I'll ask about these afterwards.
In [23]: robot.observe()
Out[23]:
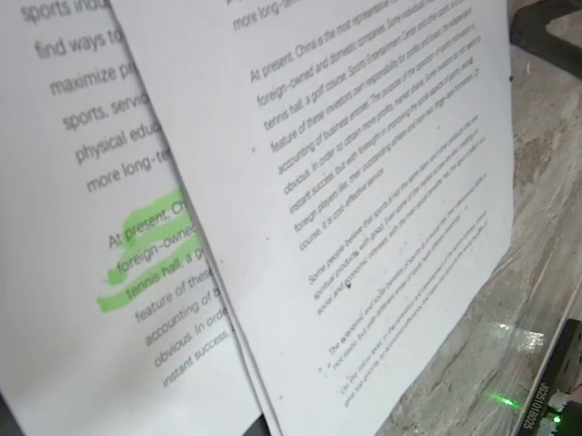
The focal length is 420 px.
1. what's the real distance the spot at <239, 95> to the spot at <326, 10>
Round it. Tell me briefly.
Around 0.05 meters.
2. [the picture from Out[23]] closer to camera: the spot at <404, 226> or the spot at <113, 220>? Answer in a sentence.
I'd say the spot at <113, 220>.
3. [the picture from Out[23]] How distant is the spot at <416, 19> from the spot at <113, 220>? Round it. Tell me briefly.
Somewhere around 0.15 meters.
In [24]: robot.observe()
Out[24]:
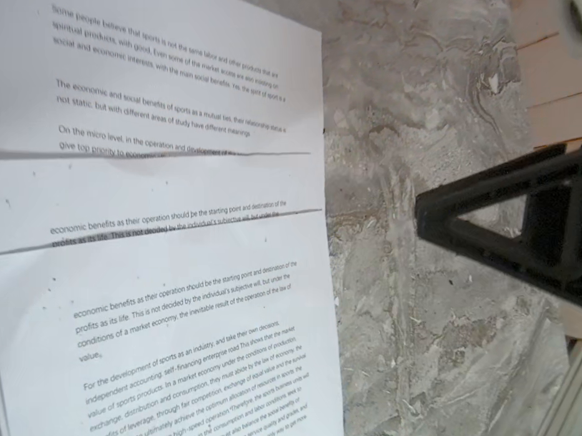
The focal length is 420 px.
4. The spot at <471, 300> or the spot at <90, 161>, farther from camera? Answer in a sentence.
It would be the spot at <471, 300>.
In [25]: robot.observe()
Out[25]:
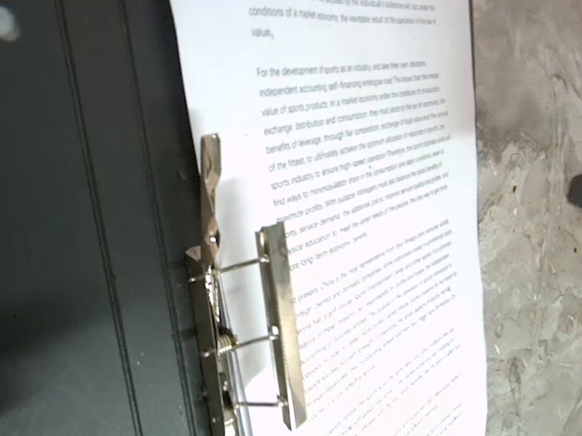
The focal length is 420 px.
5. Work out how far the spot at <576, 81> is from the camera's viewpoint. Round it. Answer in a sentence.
Its depth is about 0.46 meters.
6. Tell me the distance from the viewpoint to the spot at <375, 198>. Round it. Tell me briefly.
Approximately 0.22 meters.
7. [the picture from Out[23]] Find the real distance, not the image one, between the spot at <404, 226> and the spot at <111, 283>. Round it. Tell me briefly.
roughly 0.14 meters
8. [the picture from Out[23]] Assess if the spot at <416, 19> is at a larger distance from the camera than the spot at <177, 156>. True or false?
true
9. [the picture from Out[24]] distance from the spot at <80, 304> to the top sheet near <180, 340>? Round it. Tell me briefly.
Best guess: 0.06 meters.
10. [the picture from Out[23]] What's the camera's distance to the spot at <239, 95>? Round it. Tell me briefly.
Looks like 0.12 meters.
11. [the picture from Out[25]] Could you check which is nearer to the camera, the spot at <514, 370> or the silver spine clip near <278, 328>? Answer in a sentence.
The silver spine clip near <278, 328> is the nearer one.
